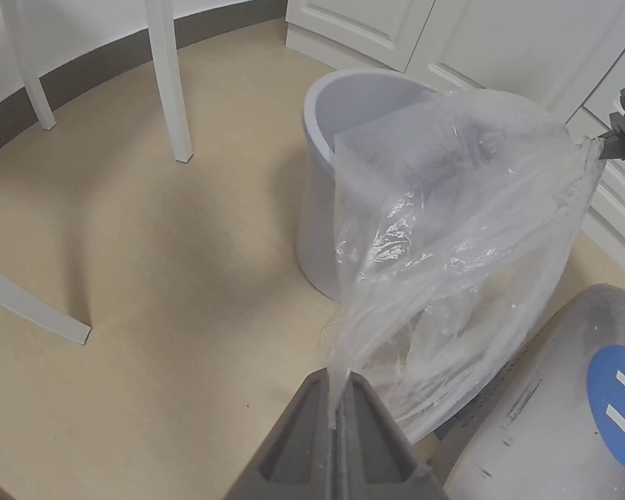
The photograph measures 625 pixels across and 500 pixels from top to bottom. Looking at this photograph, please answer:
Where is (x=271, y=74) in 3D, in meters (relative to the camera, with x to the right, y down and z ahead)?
(-0.115, -0.460, 0.664)

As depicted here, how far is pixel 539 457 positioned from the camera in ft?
0.345

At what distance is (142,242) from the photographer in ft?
1.276

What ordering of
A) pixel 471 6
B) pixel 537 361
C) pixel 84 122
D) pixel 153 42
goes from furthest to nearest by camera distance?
pixel 84 122
pixel 471 6
pixel 153 42
pixel 537 361

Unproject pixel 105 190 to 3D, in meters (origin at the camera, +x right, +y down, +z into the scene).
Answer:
(-0.359, -0.097, 0.419)

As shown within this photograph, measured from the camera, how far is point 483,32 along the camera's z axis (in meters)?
0.437

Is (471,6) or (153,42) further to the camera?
(471,6)

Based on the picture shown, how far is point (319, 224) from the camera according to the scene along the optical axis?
28.4 cm

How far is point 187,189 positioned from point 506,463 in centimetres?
50.8

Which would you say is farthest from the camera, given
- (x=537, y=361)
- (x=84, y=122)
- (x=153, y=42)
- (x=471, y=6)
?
(x=84, y=122)

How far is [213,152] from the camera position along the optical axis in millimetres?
497

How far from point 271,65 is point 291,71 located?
6.1 centimetres

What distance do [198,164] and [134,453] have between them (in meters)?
0.448

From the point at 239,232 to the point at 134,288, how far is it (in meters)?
0.171

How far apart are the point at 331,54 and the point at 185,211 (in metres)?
0.626

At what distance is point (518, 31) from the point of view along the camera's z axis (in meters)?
0.389

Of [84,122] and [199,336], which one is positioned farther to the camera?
[84,122]

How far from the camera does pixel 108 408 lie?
0.914ft

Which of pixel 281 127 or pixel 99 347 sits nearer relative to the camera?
pixel 99 347

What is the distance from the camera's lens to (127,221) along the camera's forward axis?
400mm

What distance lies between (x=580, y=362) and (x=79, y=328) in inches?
19.69

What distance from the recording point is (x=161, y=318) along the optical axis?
34.4 cm

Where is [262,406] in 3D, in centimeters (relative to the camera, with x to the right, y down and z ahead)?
(-6.2, 18.8, 31.7)
